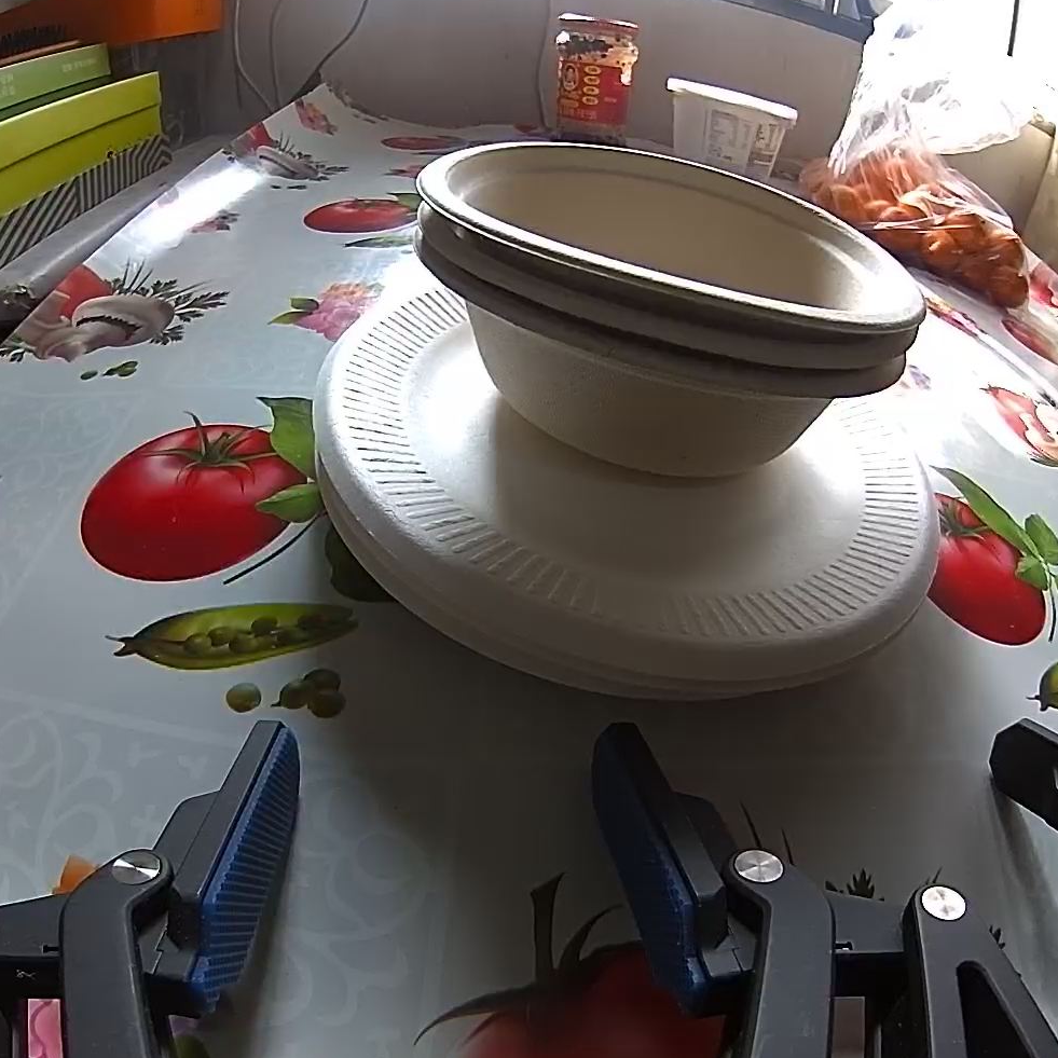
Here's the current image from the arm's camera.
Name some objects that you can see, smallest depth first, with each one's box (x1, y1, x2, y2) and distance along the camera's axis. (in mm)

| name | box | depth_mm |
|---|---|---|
| white paper plate | [315, 290, 936, 698] | 134 |
| white paper bowl | [467, 302, 833, 477] | 136 |
| white paper bowl | [417, 143, 923, 336] | 187 |
| glass jar | [554, 13, 640, 145] | 392 |
| white plastic container | [668, 77, 797, 178] | 421 |

